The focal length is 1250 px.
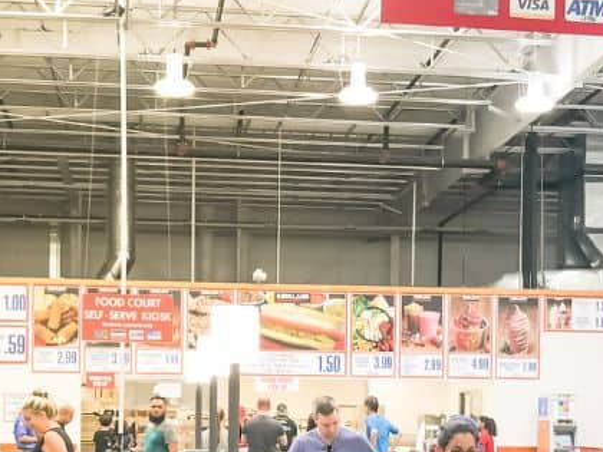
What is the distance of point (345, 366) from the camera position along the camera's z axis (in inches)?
739

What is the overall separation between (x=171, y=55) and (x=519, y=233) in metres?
13.8

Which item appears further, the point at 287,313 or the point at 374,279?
the point at 374,279

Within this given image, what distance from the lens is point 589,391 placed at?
19.2 meters

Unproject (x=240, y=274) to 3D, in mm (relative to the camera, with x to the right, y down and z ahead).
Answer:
(-1311, 1048, 26703)

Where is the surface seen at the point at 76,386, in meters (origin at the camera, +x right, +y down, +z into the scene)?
(-3.33, 2.38, 18.31)

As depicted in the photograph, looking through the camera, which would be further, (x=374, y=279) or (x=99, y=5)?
(x=374, y=279)

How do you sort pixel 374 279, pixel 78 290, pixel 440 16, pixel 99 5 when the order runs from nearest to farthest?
pixel 440 16 < pixel 99 5 < pixel 78 290 < pixel 374 279

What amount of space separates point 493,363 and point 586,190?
4.40 metres

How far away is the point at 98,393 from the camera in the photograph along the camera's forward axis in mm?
19171

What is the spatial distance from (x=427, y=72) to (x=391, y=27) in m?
0.74

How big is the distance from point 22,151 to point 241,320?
50.9 ft

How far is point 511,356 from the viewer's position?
19151 mm

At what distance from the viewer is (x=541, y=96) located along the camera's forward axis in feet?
49.2

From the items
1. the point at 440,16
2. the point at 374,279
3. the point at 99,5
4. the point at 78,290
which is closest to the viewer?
the point at 440,16

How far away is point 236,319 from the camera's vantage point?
556 centimetres

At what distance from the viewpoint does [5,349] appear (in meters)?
18.1

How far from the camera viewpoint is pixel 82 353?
1834cm

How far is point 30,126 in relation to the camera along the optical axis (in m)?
22.1

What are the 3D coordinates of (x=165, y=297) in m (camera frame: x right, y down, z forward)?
(-1.77, 0.94, 16.18)

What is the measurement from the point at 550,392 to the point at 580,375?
0.55 metres

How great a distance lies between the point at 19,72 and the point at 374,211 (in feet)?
35.8
